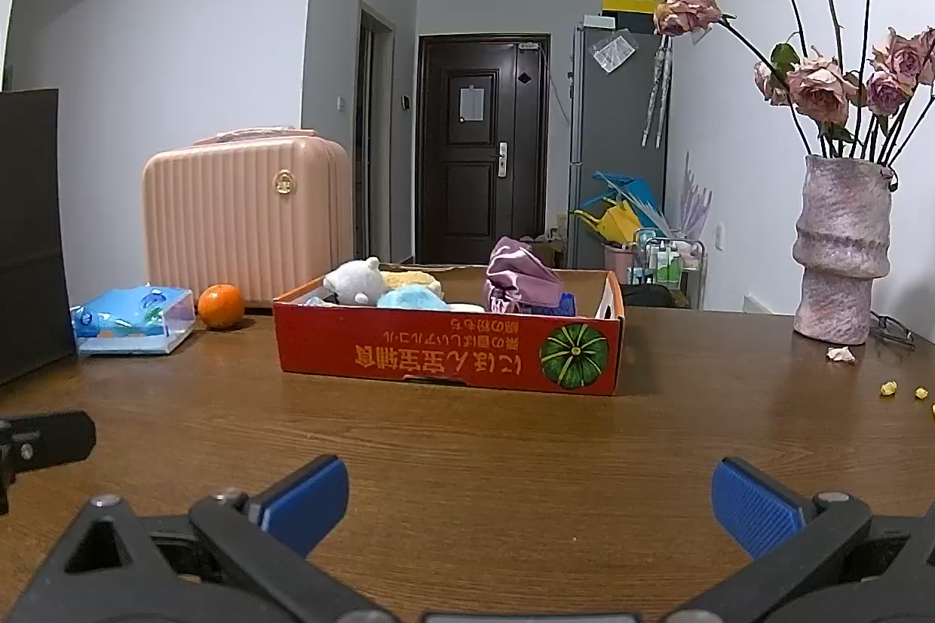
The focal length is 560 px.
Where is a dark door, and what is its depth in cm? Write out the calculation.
Pixel: (482, 154)
Edges: (419, 147), (544, 150)
Size in the image = √((544 - 419)² + (150 - 147)²) = 125 px
True size ≈ 113.9 cm
Distance from the camera = focal length · true size / size in the image = 560 · 113.9 / 125 = 510.3 cm
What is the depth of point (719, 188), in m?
2.013
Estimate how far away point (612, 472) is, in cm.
37.1
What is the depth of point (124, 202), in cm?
281.9
